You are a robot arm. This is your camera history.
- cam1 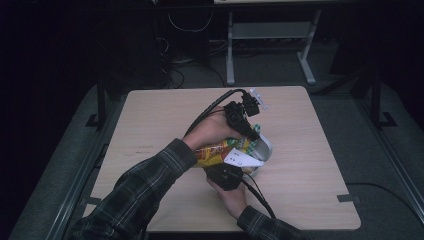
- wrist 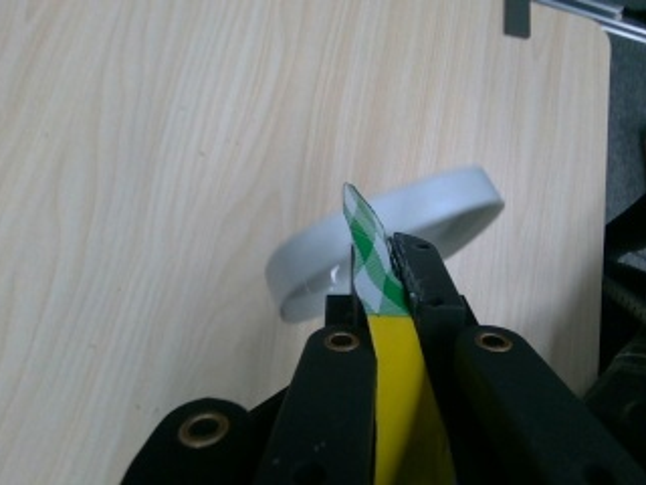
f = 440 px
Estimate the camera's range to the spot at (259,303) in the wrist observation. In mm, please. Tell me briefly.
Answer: Roughly 277 millimetres.
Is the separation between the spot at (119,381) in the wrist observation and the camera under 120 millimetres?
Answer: Nope
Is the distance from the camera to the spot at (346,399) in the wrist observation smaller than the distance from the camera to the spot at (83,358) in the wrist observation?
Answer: Yep
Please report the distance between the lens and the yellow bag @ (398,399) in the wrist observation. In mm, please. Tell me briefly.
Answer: 74 millimetres, roughly.
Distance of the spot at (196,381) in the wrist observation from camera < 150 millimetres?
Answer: Nope
